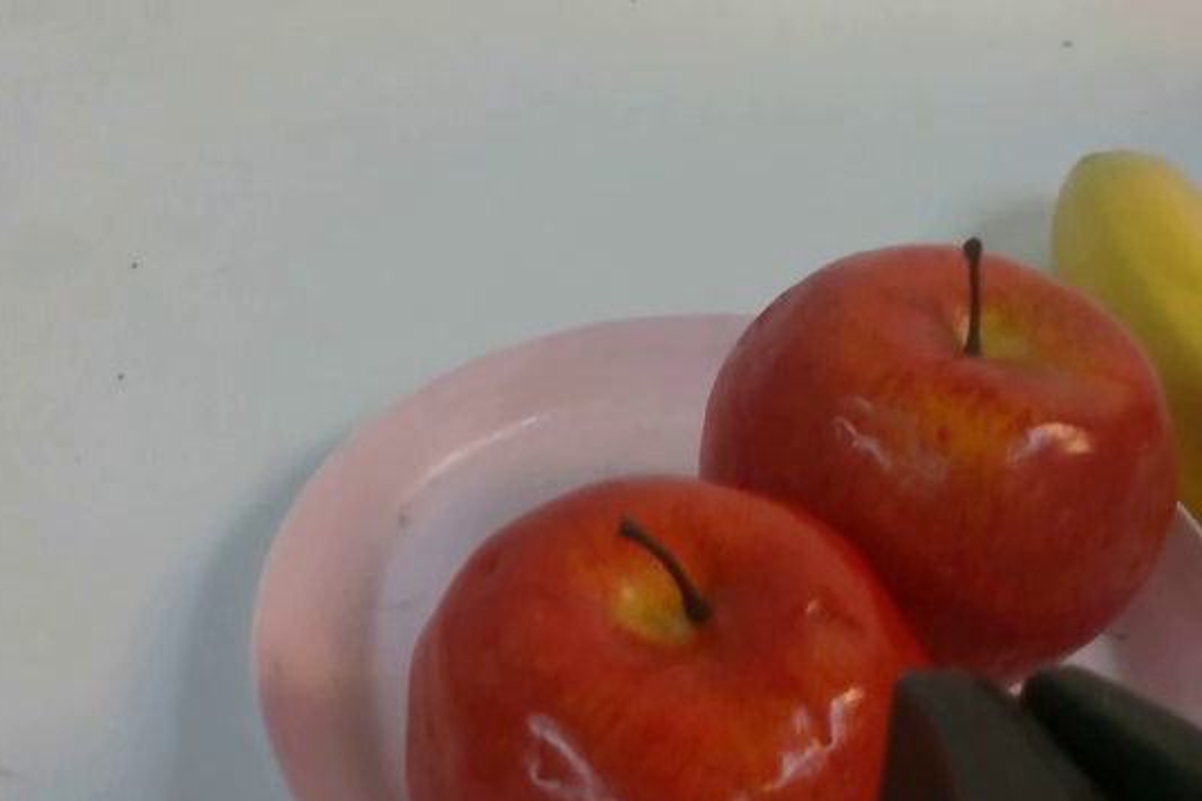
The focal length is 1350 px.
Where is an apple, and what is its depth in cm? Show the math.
Position in the image: (941, 399)
Edge pixels: (781, 296), (1142, 580)
Apparent size = sqrt((1142 - 781)^2 + (580 - 296)^2) = 459 px
Real size: about 7.5 cm
Distance from the camera = focal length * real size / apparent size = 1350 * 7.5 / 459 = 22.1 cm
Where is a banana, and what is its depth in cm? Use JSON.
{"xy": [1129, 209], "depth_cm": 32.6}
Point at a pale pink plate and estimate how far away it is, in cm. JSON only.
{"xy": [562, 410], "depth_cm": 32.1}
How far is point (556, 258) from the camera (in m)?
0.383
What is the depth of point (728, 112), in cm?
43.9
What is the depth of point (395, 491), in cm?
29.8
